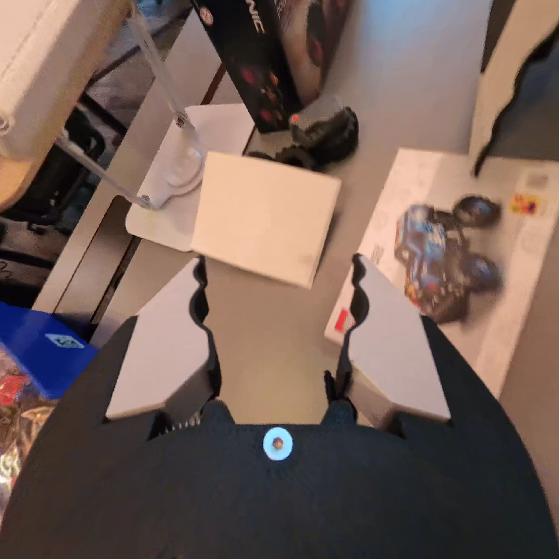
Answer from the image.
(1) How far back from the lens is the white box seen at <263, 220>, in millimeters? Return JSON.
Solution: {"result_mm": 235}
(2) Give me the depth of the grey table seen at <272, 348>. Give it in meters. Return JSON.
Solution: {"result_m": 0.232}
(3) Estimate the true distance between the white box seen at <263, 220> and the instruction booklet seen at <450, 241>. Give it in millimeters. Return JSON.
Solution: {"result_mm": 166}
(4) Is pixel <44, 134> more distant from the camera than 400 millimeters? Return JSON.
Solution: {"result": false}
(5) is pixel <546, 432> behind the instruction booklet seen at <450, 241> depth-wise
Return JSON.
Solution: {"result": false}
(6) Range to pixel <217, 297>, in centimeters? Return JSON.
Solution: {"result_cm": 27.2}
